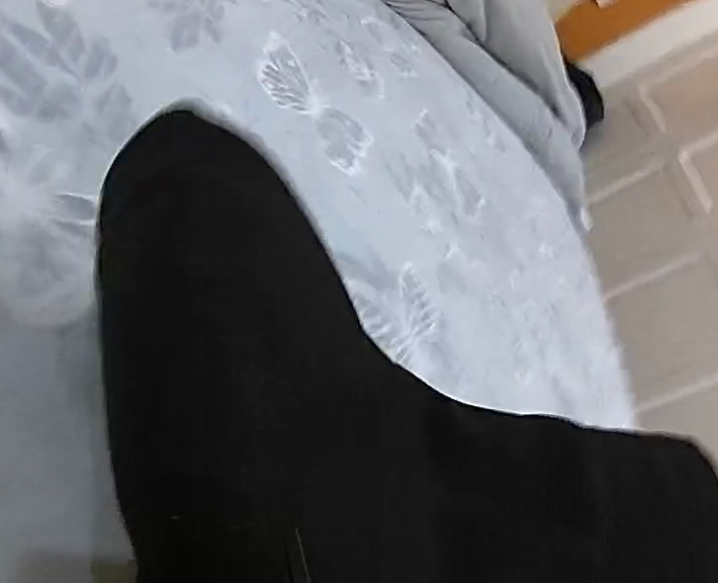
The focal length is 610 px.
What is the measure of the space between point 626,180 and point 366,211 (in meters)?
1.892

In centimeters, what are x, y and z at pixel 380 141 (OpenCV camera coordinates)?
(2.3, -13.7, 55.2)

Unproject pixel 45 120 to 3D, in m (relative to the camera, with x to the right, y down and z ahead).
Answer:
(-0.139, -0.085, 0.252)

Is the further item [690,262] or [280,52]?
[690,262]

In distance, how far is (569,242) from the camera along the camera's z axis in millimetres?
1112

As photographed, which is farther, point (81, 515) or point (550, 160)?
point (550, 160)

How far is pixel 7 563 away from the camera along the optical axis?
0.152 m

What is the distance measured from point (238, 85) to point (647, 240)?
1801 millimetres

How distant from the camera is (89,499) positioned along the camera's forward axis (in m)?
0.186

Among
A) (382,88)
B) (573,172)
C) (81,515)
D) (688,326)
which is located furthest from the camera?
(688,326)

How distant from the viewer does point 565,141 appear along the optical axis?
127.1cm

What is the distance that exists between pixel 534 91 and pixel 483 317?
2.708 feet

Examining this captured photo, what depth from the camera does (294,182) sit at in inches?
15.48

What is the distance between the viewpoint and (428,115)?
735 mm

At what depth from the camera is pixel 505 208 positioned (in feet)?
2.654

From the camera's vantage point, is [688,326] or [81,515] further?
[688,326]

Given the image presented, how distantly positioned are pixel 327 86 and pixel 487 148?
0.434m

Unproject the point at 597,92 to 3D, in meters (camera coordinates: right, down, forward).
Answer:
(0.924, -0.771, 2.128)

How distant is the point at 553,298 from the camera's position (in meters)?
0.813

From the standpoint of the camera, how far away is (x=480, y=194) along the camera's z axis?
0.738m

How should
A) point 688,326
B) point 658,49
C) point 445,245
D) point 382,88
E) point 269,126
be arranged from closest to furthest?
1. point 269,126
2. point 445,245
3. point 382,88
4. point 688,326
5. point 658,49

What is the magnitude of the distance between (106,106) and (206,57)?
0.121 metres

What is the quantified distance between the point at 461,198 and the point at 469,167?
0.384ft
